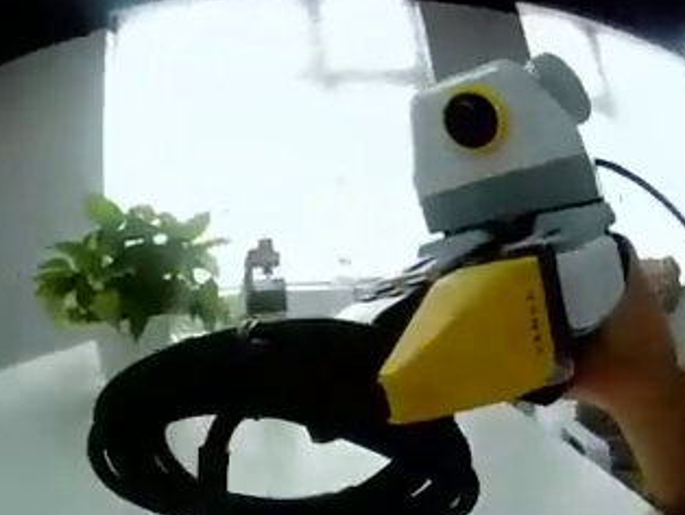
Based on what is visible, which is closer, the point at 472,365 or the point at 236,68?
the point at 472,365

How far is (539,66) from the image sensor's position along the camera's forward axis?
0.177 meters

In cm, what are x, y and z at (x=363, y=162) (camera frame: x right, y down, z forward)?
(11.6, -48.7, 233.6)

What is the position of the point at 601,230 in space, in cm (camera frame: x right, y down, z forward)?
(8.4, -1.4, 13.4)

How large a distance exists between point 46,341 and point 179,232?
1810 mm

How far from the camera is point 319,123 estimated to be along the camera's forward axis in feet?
7.605

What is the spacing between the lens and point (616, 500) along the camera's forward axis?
28.6 centimetres

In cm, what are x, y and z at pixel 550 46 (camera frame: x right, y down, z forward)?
(117.5, -121.4, 218.3)

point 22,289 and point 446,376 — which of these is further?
point 22,289

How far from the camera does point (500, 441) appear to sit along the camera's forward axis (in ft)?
1.447

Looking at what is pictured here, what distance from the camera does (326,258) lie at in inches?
89.82

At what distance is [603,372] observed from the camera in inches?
6.41

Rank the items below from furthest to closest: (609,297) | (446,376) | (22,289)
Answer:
(22,289)
(609,297)
(446,376)

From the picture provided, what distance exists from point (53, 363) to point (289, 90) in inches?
69.74

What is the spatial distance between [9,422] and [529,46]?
295.0cm

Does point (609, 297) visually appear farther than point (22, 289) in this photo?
No

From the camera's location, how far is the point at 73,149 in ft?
7.078

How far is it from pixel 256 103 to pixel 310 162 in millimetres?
422

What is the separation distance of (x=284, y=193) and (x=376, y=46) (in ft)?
3.261

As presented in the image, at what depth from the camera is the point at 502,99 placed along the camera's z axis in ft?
0.538

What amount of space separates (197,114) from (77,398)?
1.885 meters

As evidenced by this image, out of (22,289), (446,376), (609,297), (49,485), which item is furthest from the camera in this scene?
(22,289)

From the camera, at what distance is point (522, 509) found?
0.954ft
